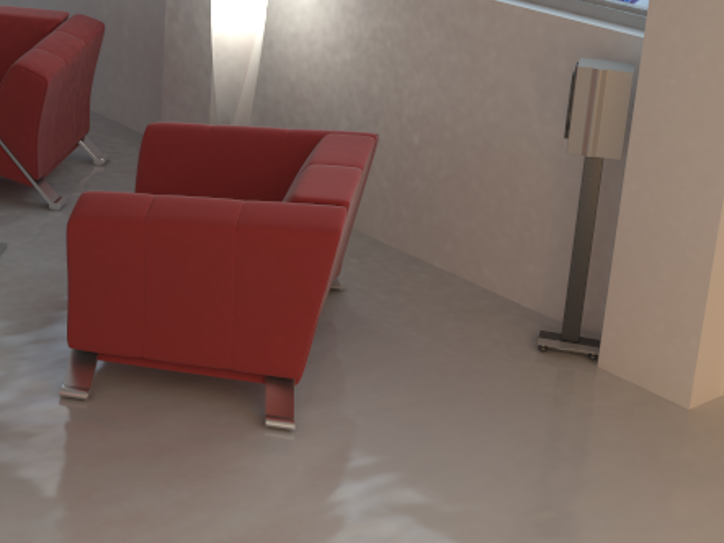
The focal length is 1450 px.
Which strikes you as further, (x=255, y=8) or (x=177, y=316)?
(x=255, y=8)

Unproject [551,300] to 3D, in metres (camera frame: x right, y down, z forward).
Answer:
(0.75, 0.11, 5.90)

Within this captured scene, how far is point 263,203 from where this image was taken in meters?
4.76

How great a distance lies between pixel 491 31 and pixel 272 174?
1.08 m

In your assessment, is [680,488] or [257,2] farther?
[257,2]

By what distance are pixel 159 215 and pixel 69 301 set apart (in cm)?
47

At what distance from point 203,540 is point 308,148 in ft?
6.06

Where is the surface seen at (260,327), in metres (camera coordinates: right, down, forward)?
(-0.34, 0.19, 4.84)

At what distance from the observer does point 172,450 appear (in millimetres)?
4656

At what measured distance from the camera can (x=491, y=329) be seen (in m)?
5.76

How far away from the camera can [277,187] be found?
5551 millimetres

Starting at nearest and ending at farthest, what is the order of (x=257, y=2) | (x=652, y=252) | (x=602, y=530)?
1. (x=602, y=530)
2. (x=652, y=252)
3. (x=257, y=2)

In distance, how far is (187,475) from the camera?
4526mm

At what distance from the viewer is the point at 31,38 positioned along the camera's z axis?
6.98 meters

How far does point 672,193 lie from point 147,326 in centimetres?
186

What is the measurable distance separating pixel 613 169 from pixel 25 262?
2413 mm

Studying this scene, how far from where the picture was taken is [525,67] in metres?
5.74

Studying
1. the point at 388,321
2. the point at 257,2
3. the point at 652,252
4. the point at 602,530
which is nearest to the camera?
the point at 602,530

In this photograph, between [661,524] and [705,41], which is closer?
[661,524]

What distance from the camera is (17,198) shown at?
669 cm

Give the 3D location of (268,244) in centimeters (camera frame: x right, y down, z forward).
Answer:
(-30, -9, 468)

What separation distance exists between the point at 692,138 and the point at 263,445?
1.78 m

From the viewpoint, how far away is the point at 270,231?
4.66 meters
